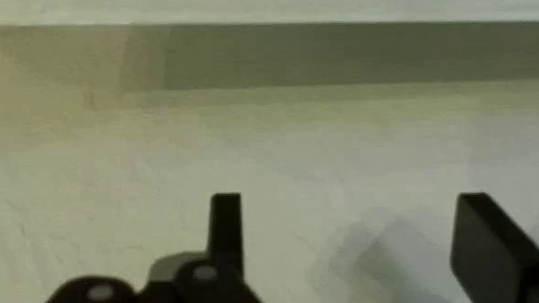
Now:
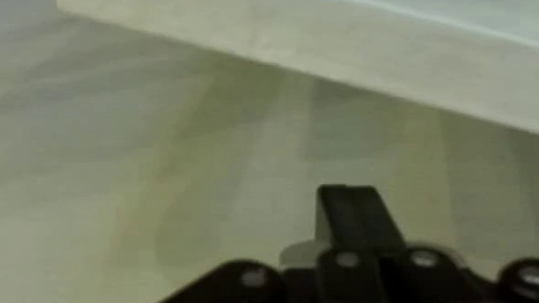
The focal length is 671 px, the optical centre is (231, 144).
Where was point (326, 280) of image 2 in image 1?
on the gripper
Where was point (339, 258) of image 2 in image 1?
on the gripper
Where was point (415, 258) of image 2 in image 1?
on the gripper
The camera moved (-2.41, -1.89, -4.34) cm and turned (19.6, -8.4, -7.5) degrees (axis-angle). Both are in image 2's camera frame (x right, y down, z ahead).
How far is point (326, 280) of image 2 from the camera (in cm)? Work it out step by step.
Match in image 1: it moves with the camera, so can't triangulate
Depth ≈ 12.1 cm
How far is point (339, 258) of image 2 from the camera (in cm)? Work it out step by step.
Match in image 1: it moves with the camera, so can't triangulate
Depth ≈ 12.8 cm
